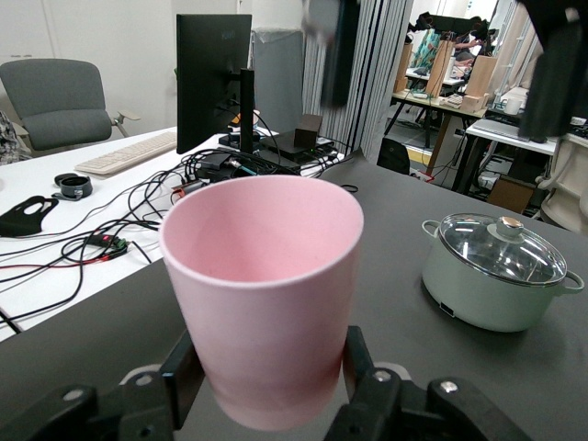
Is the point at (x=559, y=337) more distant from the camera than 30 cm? Yep.
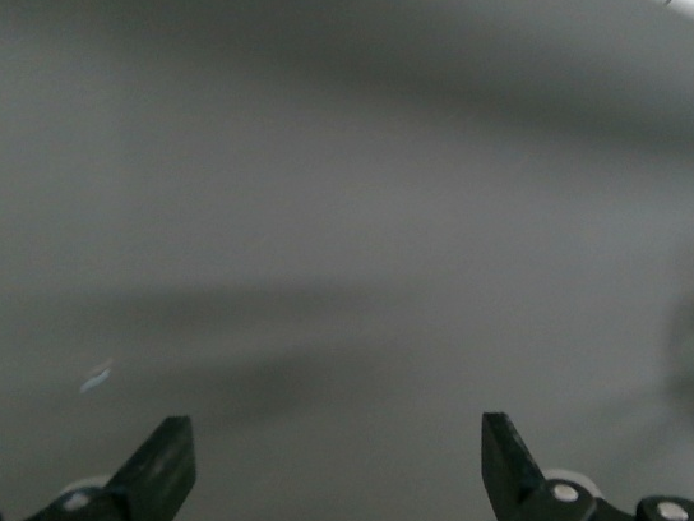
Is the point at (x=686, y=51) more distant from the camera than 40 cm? Yep.
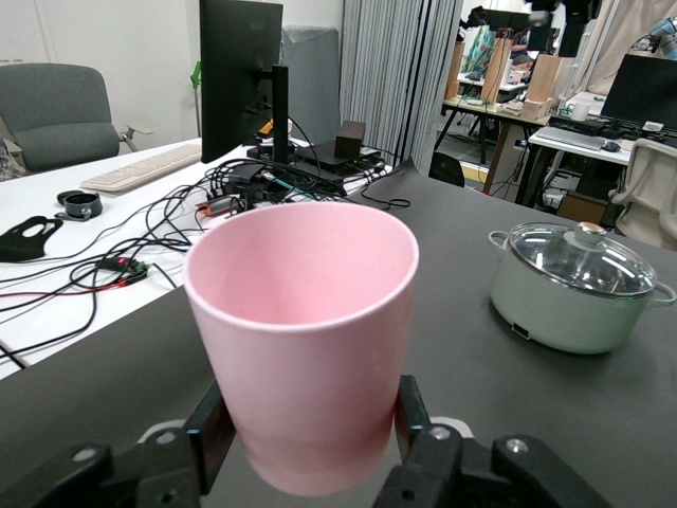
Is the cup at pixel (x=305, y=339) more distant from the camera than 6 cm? Yep.
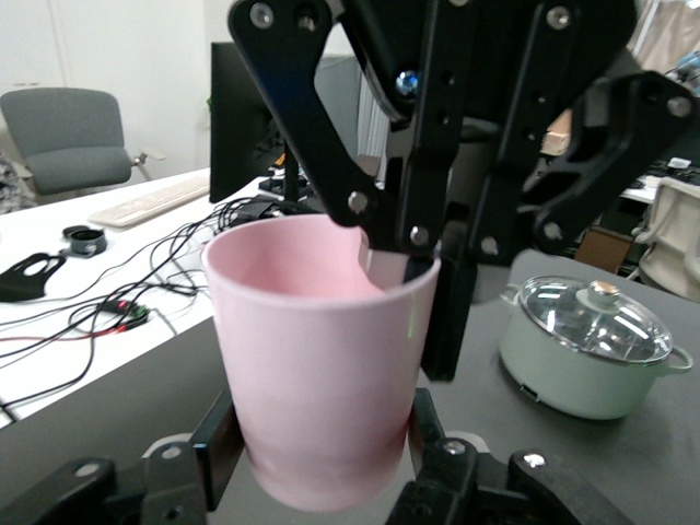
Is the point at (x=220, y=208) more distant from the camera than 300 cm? Nope.
